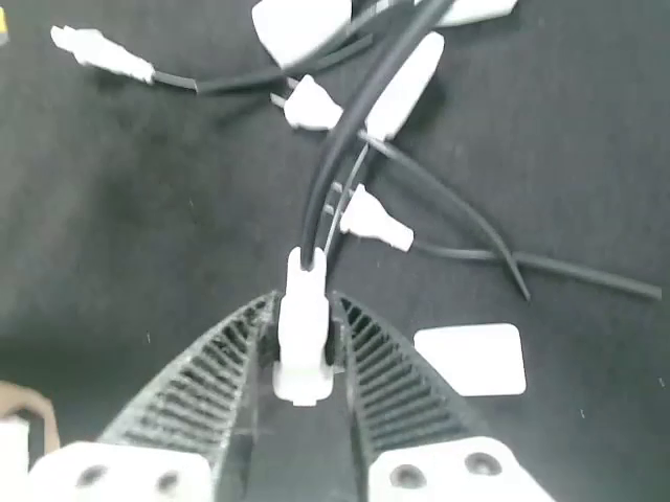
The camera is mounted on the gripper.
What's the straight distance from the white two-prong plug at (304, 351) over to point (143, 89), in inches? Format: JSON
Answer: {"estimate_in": 8.4}
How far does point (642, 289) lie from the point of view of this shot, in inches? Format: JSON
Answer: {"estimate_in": 9.6}
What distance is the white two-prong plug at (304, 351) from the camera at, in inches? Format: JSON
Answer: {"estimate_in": 4.8}
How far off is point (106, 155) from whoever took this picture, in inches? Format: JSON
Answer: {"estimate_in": 10.6}
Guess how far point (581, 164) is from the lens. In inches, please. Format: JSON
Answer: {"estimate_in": 10.0}
